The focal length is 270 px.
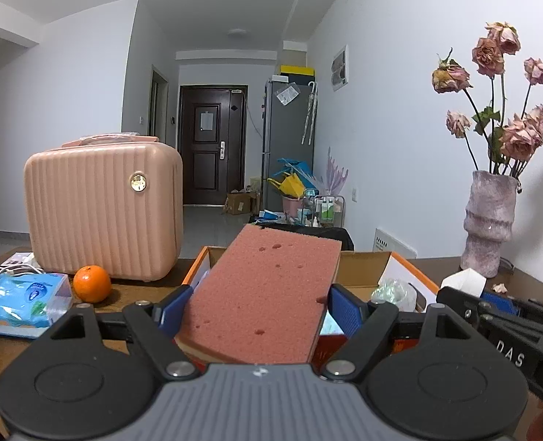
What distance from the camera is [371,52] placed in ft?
4.723

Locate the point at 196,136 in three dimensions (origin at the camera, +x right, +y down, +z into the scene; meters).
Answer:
(-1.260, -1.433, 4.395)

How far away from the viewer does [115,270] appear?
1.321 feet

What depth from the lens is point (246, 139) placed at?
177.54 inches

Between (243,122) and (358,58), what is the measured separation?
119.37 inches

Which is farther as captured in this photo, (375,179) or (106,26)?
(106,26)

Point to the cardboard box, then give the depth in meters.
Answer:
(410, 270), 0.383 meters

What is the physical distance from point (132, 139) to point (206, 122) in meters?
4.288

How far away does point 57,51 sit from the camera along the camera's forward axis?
185.3 cm

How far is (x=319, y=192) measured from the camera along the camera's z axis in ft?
7.771

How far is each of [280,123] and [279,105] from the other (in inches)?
8.07

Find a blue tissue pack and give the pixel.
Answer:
(21, 303)

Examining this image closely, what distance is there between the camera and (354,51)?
1694 mm

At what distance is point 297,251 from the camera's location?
165 mm

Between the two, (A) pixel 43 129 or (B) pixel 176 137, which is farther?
(B) pixel 176 137

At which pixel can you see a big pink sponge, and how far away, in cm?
(267, 295), 13.5 cm

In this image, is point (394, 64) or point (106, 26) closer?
point (394, 64)

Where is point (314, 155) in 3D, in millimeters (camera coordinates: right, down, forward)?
(468, -709, 2919)

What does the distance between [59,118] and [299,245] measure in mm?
3100

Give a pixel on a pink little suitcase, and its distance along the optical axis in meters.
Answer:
[104,211], 0.377 meters

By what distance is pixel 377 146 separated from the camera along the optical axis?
4.926 ft
